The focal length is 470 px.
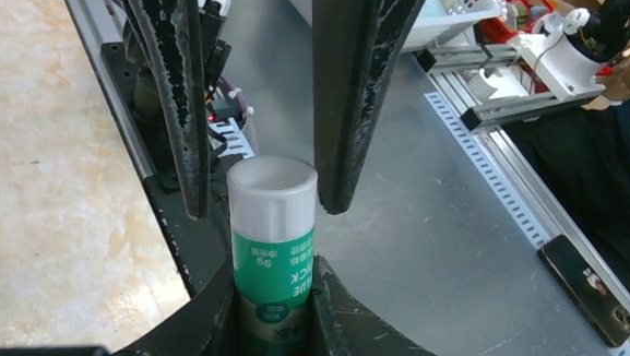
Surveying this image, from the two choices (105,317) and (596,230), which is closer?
(105,317)

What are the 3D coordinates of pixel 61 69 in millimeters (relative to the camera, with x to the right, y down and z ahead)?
(-267, -115, 482)

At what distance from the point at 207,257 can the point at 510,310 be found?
0.374 metres

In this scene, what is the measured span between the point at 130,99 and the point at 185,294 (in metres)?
0.219

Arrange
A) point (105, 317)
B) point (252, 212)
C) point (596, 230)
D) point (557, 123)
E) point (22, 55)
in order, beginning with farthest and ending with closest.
point (557, 123) → point (596, 230) → point (22, 55) → point (105, 317) → point (252, 212)

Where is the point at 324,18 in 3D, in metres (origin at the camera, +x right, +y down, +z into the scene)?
(0.002, -0.033, 0.101)

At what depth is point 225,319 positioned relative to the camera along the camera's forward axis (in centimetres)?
9.5

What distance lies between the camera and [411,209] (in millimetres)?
601

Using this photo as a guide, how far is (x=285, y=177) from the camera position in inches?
3.98

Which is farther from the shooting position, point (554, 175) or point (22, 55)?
point (554, 175)

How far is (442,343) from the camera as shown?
502mm

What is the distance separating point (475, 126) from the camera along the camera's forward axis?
2.494ft

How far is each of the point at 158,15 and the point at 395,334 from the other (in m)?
0.072

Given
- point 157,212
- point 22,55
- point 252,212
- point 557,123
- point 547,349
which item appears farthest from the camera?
point 557,123

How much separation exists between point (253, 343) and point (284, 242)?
33 millimetres

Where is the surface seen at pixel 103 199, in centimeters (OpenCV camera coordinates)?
(-19.6, 2.0, 42.0)

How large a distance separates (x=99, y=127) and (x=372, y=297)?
0.331m

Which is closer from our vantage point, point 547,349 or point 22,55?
point 22,55

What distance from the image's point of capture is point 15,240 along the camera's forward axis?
0.364 meters

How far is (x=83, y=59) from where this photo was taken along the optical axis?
50.3cm

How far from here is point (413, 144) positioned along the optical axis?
67.8cm

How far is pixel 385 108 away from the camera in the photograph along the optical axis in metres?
0.697

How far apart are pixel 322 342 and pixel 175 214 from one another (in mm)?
374
